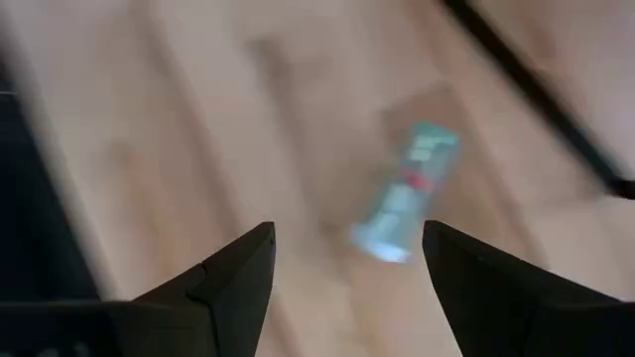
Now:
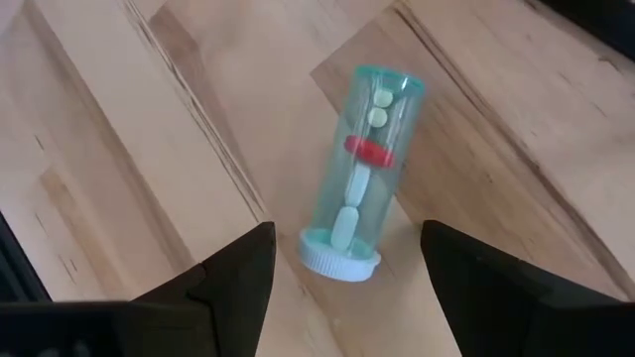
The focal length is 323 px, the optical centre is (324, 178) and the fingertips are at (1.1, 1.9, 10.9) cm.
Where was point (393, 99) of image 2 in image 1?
[436, 146]
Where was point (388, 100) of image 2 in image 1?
[432, 145]
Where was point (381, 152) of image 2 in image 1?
[424, 180]
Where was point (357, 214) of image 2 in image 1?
[397, 219]
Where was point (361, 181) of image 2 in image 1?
[404, 194]
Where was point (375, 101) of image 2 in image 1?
[421, 145]
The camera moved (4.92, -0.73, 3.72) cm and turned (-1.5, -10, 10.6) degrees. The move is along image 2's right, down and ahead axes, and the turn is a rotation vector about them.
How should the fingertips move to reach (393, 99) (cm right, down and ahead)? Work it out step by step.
Same point in image 1: (436, 146)
Lens distortion: small
Without the rotation = (436, 146) rotated by (1.5, 10, -10.6) degrees = (495, 107)
Parallax in x = 495 - 393 = 102 px
Pixels from centre = 495 - 324 = 171 px
Depth = (focal length × move right - pixels from centre × move ahead) / parallax = (323 × 4.92 - 171 × 3.72) / 102 = (1589.16 - 636.12) / 102 = 953.04 / 102 = 9.3 cm
Right of the camera = (x - centre x) × depth / focal length = (393 - 324) × 9.3 / 323 = 2.0 cm
Down from the camera = (y - centre y) × depth / focal length = (99 - 178) × 9.3 / 323 = -2.3 cm
From the fingertips = (right, down, depth) - fingertips = (2.0, -2.3, 9.3) - (1.1, 1.9, 10.9) = (0.9, -4.2, -1.6) cm
Between the fingers? no
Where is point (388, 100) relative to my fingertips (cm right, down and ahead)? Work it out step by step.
Same point in image 1: (432, 145)
Lens distortion: small
Without the rotation = (432, 145) rotated by (1.5, 10, -10.6) degrees = (490, 107)
Parallax in x = 490 - 388 = 102 px
Pixels from centre = 490 - 324 = 166 px
Depth = (focal length × move right - pixels from centre × move ahead) / parallax = (323 × 4.92 - 166 × 3.72) / 102 = (1589.16 - 617.52) / 102 = 971.64 / 102 = 9.5 cm
Right of the camera = (x - centre x) × depth / focal length = (388 - 324) × 9.5 / 323 = 1.9 cm
Down from the camera = (y - centre y) × depth / focal length = (100 - 178) × 9.5 / 323 = -2.3 cm
From the fingertips = (right, down, depth) - fingertips = (1.9, -2.3, 9.5) - (1.1, 1.9, 10.9) = (0.8, -4.2, -1.4) cm
Between the fingers? no
